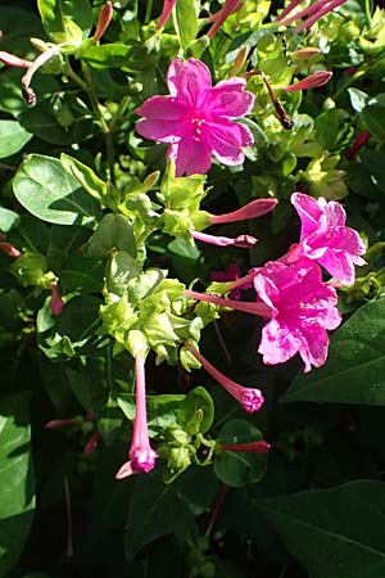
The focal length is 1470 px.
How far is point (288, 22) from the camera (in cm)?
49.2
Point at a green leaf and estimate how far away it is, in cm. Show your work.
Position in the image: (154, 514)
Edge pixels: (126, 556), (173, 487)
Apparent span = √((173 - 126)² + (556 - 487)²) = 83 px
Real span ≈ 2.8 cm
Distance from the camera = focal length · real span / apparent span = 1470 · 2.8 / 83 = 49.6 cm
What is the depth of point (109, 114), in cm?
51.3
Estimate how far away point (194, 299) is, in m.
0.454
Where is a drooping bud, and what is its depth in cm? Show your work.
Position in the image: (231, 385)
Edge pixels: (186, 347), (259, 407)
Apparent span = √((259 - 186)² + (407 - 347)²) = 94 px
Real span ≈ 2.8 cm
Distance from the camera = focal length · real span / apparent span = 1470 · 2.8 / 94 = 43.8 cm
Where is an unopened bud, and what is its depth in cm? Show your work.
Position in the image: (311, 81)
Edge pixels: (285, 90), (331, 73)
Apparent span = √((331 - 285)² + (90 - 73)²) = 49 px
Real span ≈ 1.5 cm
Distance from the camera = focal length · real span / apparent span = 1470 · 1.5 / 49 = 45.0 cm
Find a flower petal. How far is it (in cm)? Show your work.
Position in the image: (163, 108)
Edge pixels: (137, 108), (188, 109)
Apparent span = √((188 - 137)² + (109 - 108)²) = 51 px
Real span ≈ 1.5 cm
Distance from the camera = focal length · real span / apparent span = 1470 · 1.5 / 51 = 43.2 cm
